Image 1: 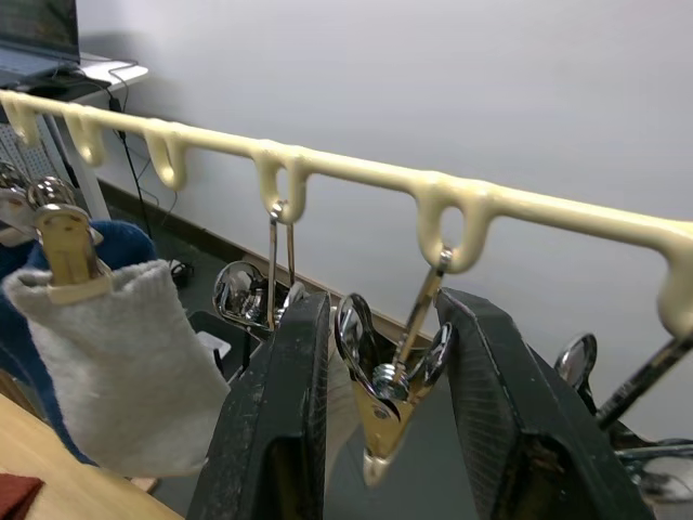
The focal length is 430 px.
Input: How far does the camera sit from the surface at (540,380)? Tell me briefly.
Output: The surface at (540,380) sits about 6.6 cm away.
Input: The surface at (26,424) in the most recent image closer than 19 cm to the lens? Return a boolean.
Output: False
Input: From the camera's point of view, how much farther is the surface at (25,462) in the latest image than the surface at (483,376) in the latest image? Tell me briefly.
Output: About 22.3 cm further away.
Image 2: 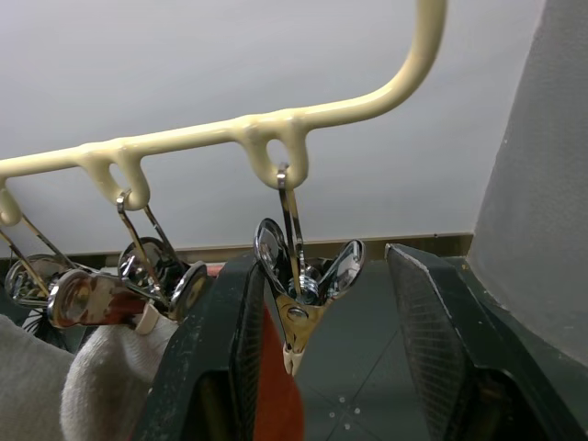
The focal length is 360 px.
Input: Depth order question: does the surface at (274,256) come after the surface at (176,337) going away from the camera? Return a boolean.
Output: True
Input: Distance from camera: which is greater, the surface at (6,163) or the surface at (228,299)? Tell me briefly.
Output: The surface at (6,163) is the more distant one.
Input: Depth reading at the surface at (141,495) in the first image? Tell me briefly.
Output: I'd say 27.8 cm.
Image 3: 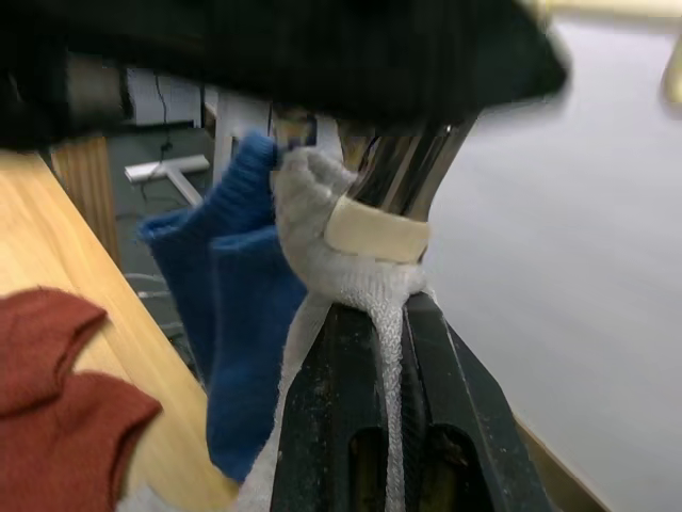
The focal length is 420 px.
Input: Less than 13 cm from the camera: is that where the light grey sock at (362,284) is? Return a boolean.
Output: True
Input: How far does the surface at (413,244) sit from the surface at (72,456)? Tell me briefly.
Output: Straight line: 24.7 cm.
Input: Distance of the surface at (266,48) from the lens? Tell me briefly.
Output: 6.6 cm.
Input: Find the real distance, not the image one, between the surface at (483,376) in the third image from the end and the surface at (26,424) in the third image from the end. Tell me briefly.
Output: About 37.8 cm.
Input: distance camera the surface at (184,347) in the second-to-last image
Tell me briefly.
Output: 6.5 cm or so.
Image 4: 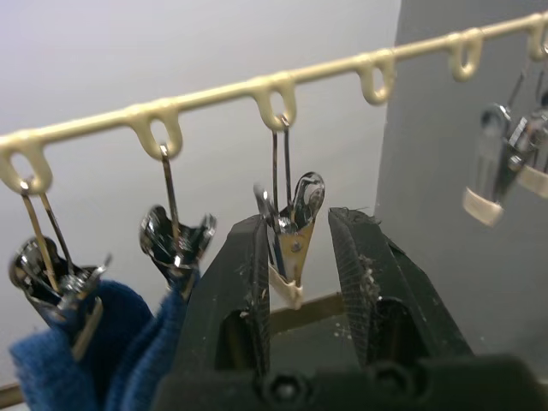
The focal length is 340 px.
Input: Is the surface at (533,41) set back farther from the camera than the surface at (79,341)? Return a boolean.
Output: True
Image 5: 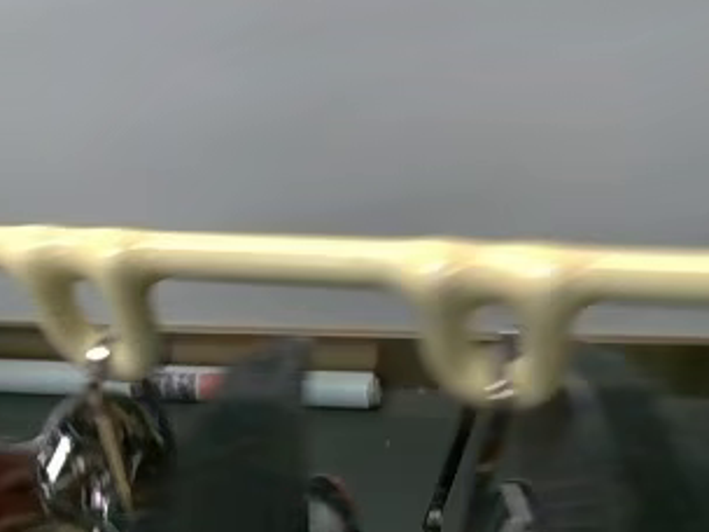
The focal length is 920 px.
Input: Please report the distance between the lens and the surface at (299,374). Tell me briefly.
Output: About 8.9 cm from the camera.
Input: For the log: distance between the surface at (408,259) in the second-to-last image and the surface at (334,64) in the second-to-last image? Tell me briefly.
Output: About 9.6 cm, straight-line.
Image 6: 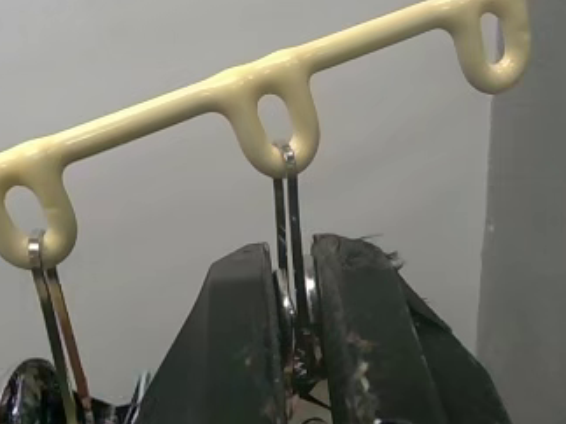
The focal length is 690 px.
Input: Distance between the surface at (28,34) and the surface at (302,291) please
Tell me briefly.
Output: Somewhere around 69.9 cm.
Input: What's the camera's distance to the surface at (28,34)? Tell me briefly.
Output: 71.3 cm or so.
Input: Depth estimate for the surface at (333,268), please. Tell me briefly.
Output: Maybe 9.0 cm.
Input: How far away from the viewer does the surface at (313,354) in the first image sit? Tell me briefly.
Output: Somewhere near 7.2 cm.
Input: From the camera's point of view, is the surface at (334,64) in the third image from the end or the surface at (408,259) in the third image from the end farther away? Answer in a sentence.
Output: The farther one is the surface at (334,64) in the third image from the end.
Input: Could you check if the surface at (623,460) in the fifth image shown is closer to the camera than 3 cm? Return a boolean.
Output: False
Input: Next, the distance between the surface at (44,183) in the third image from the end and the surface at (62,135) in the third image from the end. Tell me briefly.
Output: Roughly 2.3 cm.
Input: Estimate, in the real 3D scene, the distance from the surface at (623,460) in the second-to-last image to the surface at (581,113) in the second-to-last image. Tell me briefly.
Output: Best guess: 83.2 cm.
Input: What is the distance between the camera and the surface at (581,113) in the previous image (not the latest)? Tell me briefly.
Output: That's 87.1 cm.
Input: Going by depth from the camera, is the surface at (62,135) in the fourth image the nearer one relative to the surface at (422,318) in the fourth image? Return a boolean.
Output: False
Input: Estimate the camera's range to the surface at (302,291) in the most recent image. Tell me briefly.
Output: It's 10.0 cm away.
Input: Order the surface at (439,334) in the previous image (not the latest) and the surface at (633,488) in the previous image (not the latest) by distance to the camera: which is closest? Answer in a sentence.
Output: It's the surface at (633,488) in the previous image (not the latest).
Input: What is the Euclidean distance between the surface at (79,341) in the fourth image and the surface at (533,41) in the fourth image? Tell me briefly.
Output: Around 25.1 cm, point to point.
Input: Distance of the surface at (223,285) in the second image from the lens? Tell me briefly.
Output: 7.9 cm or so.
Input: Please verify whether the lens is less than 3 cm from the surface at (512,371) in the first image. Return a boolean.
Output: False
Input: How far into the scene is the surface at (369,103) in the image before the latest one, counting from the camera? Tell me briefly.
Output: I'd estimate 88.9 cm.
